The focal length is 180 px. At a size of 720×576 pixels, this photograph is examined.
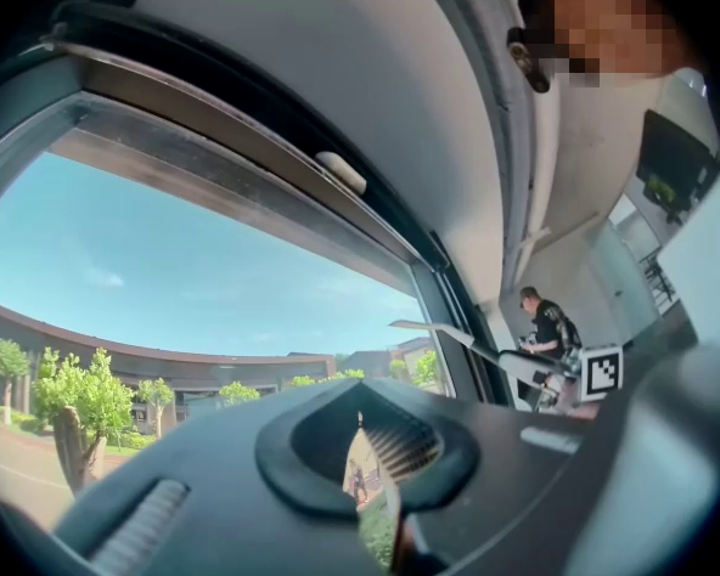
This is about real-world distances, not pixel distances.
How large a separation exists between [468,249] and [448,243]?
14.2 centimetres

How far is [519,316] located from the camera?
2094mm

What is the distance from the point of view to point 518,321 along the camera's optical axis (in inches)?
82.08

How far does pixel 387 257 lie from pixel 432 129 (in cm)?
29.2

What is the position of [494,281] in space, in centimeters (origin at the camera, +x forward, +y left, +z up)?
(112.8, -93.8, 5.0)

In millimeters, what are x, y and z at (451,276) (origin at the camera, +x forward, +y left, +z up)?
(504, -267, 34)

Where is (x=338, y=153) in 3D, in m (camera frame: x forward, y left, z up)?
(0.180, 0.023, 0.152)

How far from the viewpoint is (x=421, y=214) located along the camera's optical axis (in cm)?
46.9

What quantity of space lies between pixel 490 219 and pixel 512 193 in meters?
0.506

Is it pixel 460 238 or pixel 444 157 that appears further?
pixel 460 238

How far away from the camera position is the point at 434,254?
426 mm

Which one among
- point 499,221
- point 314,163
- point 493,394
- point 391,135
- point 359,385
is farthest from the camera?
point 499,221

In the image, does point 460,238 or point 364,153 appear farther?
point 460,238

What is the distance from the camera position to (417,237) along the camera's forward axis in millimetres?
344

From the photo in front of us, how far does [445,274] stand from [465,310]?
0.381 ft

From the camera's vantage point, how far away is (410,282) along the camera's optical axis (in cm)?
51.0

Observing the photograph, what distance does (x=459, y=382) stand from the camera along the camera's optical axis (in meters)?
0.429

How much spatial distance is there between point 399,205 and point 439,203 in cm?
24.0

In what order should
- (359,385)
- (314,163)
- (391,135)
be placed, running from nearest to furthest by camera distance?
(359,385)
(314,163)
(391,135)

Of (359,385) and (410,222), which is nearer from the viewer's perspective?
(359,385)

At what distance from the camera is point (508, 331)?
6.652ft

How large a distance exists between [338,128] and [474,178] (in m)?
0.355

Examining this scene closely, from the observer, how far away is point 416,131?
27.2 cm
